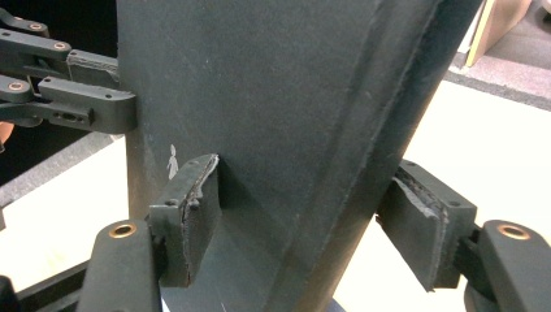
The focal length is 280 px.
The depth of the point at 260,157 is 8.2 centimetres.
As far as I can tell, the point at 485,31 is 120.8 centimetres from the camera.
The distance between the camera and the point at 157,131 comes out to 13.8 centimetres.
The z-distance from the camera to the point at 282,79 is 7.2 centimetres.
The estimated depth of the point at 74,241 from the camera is 29.8 centimetres.
